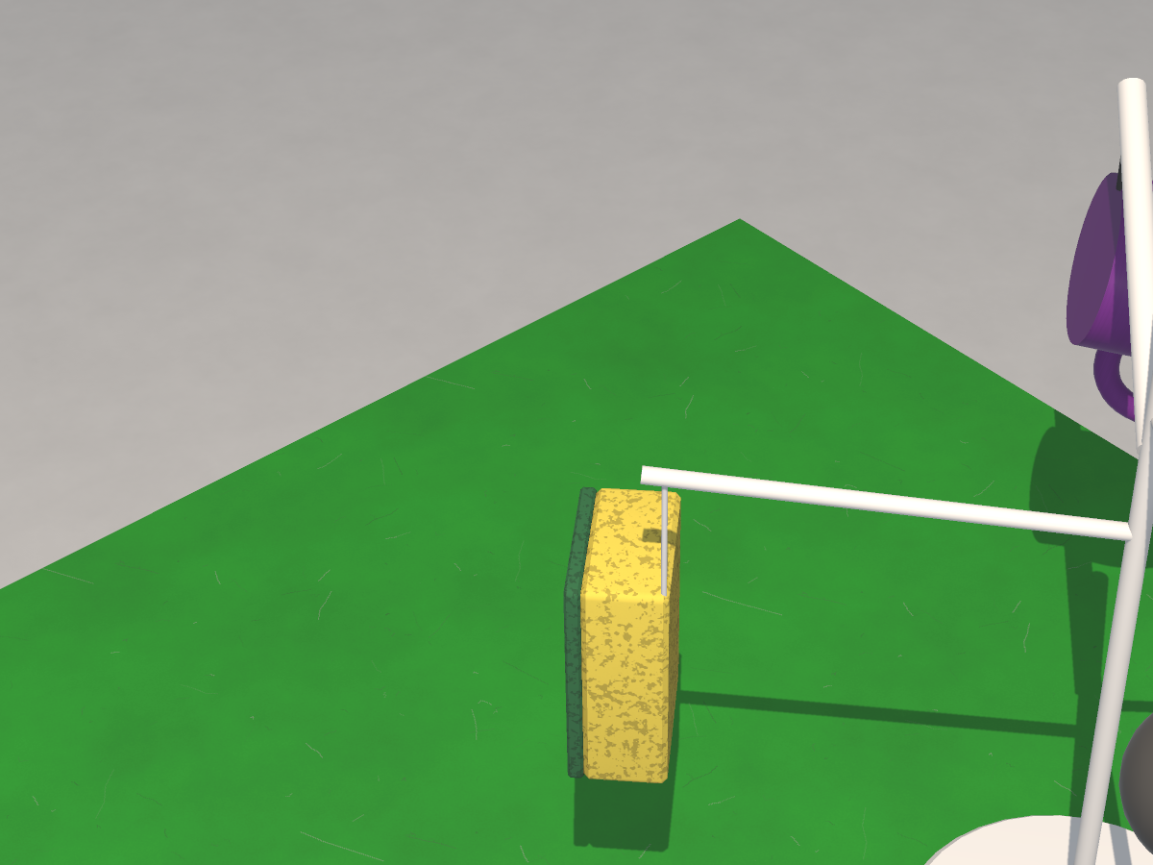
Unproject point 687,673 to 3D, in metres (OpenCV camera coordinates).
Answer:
(0.050, 0.108, 1.112)

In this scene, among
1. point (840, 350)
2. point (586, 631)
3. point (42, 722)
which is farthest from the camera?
point (840, 350)

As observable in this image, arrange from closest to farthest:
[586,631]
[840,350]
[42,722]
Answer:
[586,631] → [42,722] → [840,350]

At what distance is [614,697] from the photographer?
907 mm

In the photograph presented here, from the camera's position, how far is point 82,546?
2320mm

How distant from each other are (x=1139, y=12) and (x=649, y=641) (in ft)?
7.784

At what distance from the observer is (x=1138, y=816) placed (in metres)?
0.680

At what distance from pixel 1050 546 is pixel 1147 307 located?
1.136 ft

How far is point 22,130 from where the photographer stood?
2.907 metres

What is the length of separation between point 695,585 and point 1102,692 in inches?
11.86

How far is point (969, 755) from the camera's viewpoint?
3.507 ft

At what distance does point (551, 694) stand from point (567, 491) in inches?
5.55

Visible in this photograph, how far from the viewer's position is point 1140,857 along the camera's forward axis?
100.4cm

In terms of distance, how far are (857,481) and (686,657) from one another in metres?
0.151

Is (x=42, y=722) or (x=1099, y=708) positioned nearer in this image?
(x=1099, y=708)

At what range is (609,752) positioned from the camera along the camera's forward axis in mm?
925

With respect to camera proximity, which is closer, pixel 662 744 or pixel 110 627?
pixel 662 744

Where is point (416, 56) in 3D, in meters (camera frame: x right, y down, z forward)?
(-0.195, -0.459, 3.028)

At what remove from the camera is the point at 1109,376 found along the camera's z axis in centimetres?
96.7

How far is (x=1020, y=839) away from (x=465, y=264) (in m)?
1.724

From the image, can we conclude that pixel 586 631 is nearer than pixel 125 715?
Yes

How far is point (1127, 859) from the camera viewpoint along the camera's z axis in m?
1.003

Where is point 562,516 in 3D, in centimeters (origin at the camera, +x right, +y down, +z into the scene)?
(-0.7, 4.1, 119.8)
